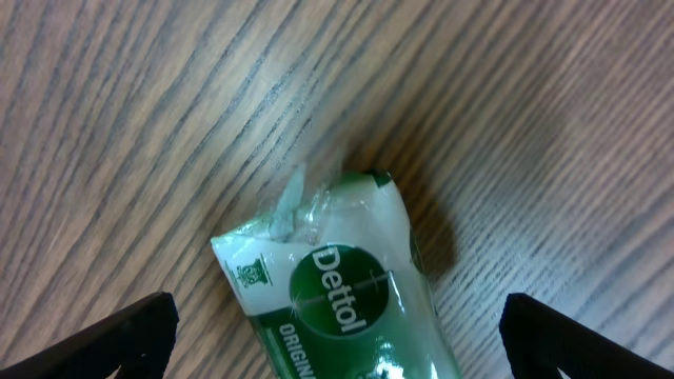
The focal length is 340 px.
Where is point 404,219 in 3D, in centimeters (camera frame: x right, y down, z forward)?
(2.0, 0.9, 9.4)

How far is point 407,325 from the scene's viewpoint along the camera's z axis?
9.4 cm

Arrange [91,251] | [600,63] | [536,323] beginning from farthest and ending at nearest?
[91,251], [600,63], [536,323]

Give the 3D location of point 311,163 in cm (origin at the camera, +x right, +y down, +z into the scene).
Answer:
(-0.8, -0.8, 11.7)

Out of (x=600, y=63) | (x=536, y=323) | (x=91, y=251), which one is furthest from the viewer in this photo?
(x=91, y=251)

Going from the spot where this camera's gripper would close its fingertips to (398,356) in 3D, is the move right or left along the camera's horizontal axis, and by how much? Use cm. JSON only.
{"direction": "right", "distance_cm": 1.8}

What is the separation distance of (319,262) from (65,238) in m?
0.104

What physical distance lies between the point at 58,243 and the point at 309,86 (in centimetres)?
11.2

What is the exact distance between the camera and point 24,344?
0.454ft

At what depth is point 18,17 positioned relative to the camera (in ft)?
0.373

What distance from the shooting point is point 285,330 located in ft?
0.318

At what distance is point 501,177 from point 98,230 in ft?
0.478

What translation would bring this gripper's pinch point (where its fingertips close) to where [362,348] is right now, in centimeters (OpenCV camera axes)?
(0.8, 1.0, 0.1)

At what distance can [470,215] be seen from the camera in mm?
116

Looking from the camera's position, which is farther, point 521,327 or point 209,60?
point 209,60

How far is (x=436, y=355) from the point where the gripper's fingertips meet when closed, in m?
0.033

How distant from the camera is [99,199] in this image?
0.124 m

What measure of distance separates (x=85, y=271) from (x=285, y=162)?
0.090 m

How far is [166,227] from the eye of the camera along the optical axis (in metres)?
0.125

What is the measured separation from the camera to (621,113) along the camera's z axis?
0.107 meters

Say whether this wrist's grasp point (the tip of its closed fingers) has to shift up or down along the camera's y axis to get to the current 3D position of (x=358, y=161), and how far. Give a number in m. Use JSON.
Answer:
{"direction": "up", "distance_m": 0.044}

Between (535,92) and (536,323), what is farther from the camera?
(535,92)

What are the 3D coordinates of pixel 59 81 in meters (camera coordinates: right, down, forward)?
(-0.095, -0.037, 0.117)

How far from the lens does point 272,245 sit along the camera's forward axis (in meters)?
0.094

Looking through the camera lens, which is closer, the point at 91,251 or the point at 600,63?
the point at 600,63

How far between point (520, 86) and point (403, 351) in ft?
0.290

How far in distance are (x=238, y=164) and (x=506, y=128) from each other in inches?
3.54
